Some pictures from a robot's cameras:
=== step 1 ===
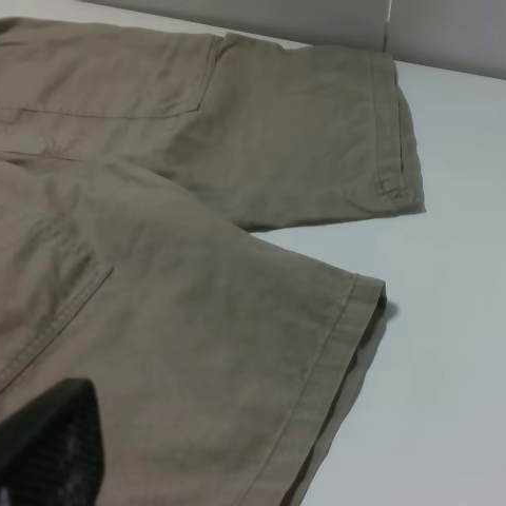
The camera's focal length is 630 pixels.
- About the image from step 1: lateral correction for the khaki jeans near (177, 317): Left
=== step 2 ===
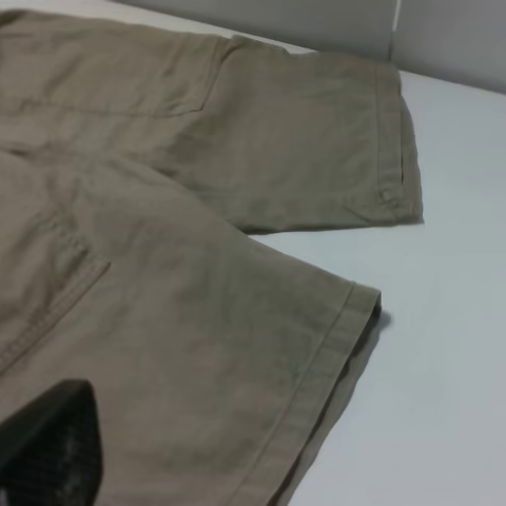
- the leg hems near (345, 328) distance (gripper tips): 31.3 cm
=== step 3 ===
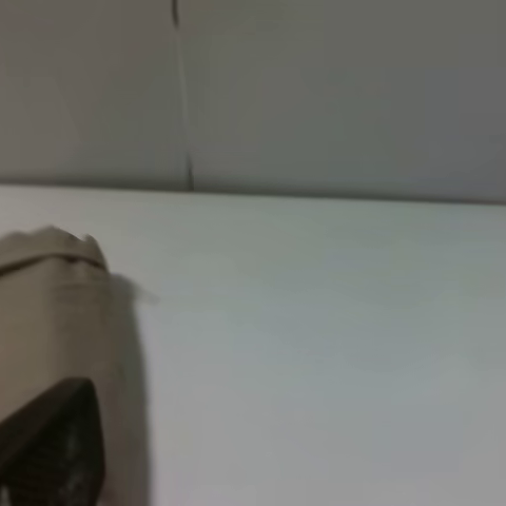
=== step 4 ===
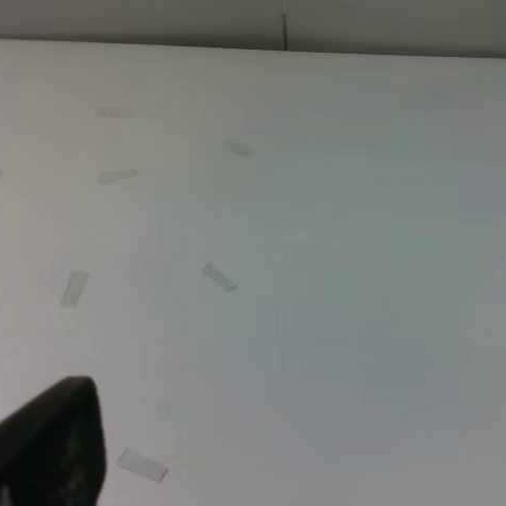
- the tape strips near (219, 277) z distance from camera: 46.3 cm
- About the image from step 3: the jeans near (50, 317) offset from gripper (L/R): 20.6 cm to the left
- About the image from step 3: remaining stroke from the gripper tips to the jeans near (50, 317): 32.7 cm
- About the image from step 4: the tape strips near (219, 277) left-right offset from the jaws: 7.7 cm to the left
